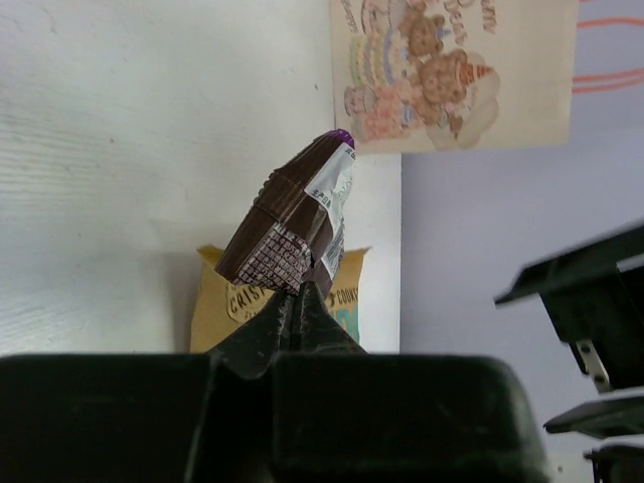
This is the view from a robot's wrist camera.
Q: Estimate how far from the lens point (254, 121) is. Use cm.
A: 37.1 centimetres
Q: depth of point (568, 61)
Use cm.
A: 40.0 centimetres
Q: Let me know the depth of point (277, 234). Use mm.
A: 116 millimetres
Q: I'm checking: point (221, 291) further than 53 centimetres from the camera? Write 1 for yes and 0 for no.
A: 0
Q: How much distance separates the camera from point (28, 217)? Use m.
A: 0.202 metres
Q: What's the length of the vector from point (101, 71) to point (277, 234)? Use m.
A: 0.193 metres
